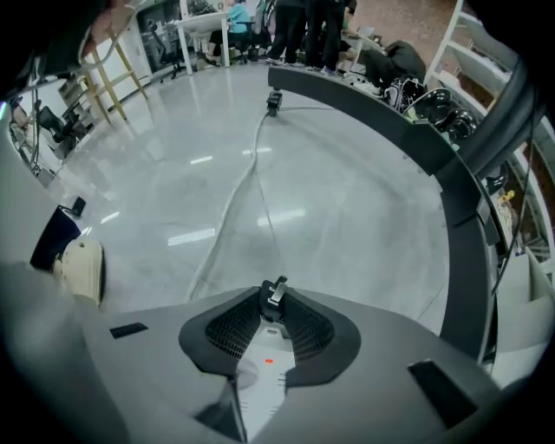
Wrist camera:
The camera is separated from pixel 316,260 by 0.149 metres.
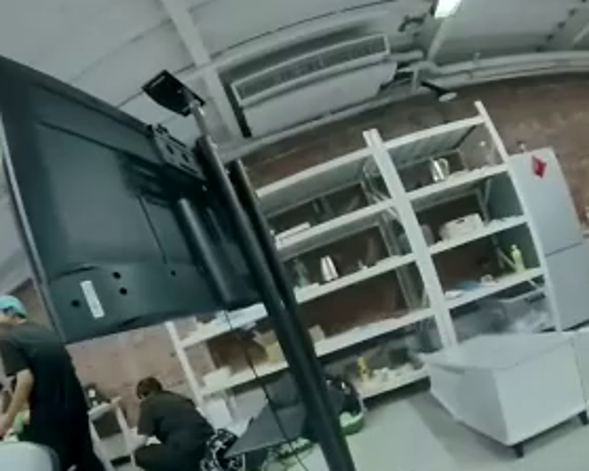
The camera is separated from pixel 182,330 by 2.764 metres.
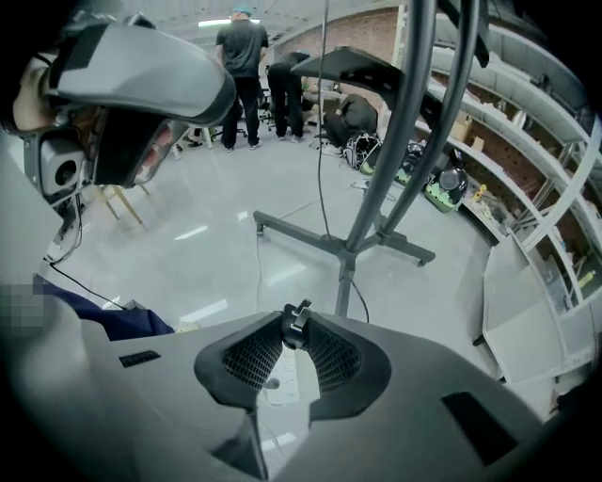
The camera is separated from the dark stand at 394,141 by 0.208 metres.
